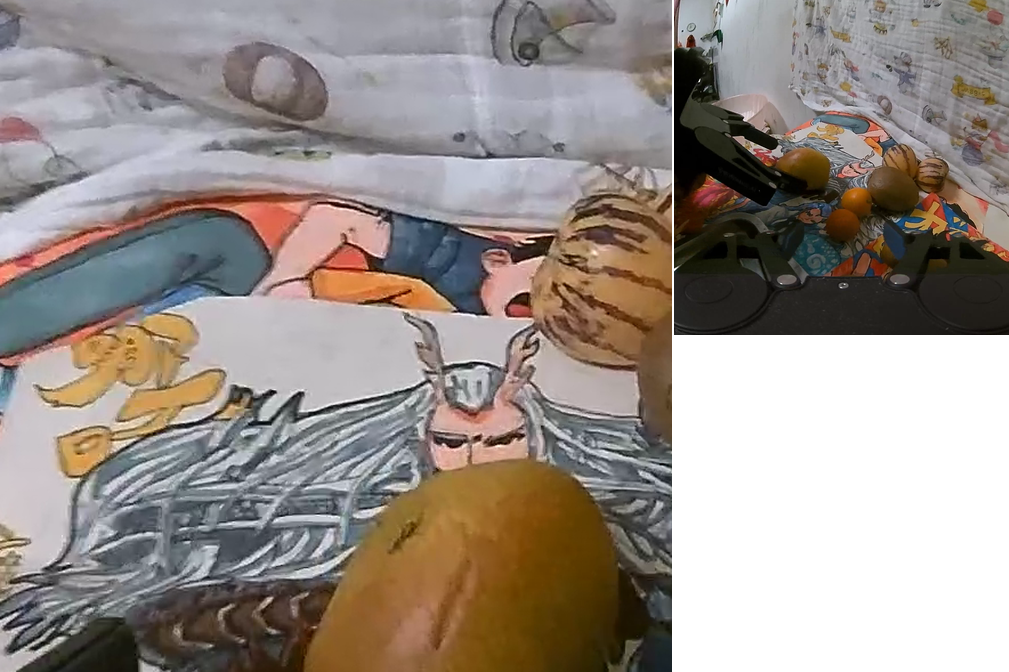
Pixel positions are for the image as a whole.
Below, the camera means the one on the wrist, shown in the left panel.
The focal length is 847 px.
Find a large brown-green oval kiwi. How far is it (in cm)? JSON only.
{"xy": [463, 614], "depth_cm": 14.4}
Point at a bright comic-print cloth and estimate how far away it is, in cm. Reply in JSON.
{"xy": [268, 363], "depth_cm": 25.5}
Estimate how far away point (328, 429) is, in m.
0.240
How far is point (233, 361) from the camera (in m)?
0.255
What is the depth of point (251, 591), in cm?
19.6
